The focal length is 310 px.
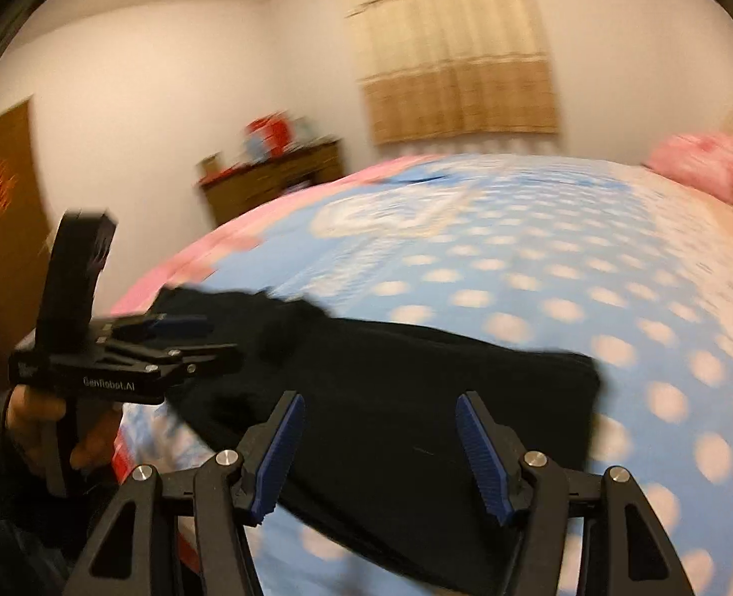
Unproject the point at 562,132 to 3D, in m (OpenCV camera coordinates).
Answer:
(1.346, -1.191, 1.600)

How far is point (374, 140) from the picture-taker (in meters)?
2.376

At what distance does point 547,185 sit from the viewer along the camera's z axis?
0.583 m

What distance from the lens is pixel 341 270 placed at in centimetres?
38.8

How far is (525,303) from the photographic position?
0.240 meters

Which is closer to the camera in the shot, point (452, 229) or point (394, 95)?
point (452, 229)

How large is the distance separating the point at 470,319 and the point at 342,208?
1.638ft

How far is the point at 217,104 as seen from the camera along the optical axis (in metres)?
2.053

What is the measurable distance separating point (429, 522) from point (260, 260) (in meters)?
0.471

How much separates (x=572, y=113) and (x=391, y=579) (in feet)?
7.947

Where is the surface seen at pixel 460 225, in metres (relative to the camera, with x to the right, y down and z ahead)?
(0.141, -0.111, 0.443)

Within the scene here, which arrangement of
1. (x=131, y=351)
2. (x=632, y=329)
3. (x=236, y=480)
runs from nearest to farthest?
1. (x=236, y=480)
2. (x=131, y=351)
3. (x=632, y=329)

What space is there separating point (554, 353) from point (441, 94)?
2338 mm

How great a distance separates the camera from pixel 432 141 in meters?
2.196

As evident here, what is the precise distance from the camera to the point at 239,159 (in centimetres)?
235.7

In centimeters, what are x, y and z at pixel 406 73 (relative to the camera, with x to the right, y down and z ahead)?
(28.2, -174.4, 190.7)

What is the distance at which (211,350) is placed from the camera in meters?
0.174

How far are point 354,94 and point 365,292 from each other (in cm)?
263.6

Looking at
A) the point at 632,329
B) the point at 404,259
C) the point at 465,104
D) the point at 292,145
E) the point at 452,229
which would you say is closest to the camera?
the point at 632,329

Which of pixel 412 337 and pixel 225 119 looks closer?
pixel 412 337

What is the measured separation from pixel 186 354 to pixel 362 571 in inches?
6.18

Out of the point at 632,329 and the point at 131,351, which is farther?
the point at 632,329

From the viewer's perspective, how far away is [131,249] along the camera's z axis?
5.701 ft
